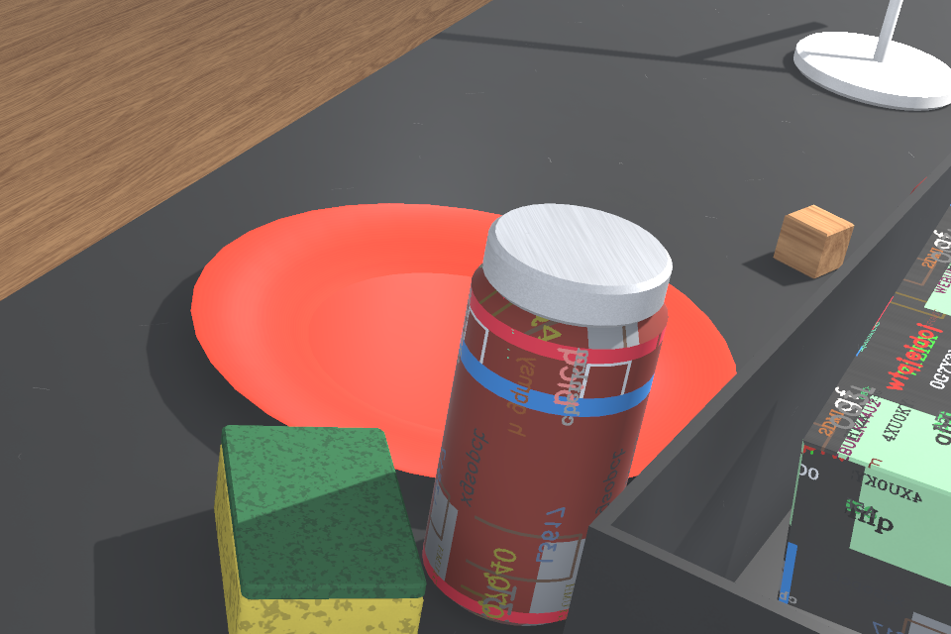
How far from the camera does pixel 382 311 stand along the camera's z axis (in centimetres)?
74.2

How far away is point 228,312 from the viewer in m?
0.70

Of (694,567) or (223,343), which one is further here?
(223,343)

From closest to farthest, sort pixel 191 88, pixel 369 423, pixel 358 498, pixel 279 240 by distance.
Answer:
1. pixel 358 498
2. pixel 369 423
3. pixel 279 240
4. pixel 191 88

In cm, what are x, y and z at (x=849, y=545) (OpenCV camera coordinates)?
(10.6, 6.5, 46.9)

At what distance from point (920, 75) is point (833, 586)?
2.363ft

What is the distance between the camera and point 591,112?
1.01 meters

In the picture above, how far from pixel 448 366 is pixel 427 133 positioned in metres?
0.26

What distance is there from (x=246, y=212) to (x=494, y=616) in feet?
1.04

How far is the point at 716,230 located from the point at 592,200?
68mm

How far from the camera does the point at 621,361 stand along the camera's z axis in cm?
51.8

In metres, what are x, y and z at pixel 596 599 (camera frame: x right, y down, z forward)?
(0.032, 0.074, 0.430)

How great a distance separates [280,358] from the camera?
681 millimetres

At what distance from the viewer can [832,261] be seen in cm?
85.8

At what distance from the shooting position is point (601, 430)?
530 mm

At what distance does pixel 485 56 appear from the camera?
106.4 centimetres

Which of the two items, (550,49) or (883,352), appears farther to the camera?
(550,49)
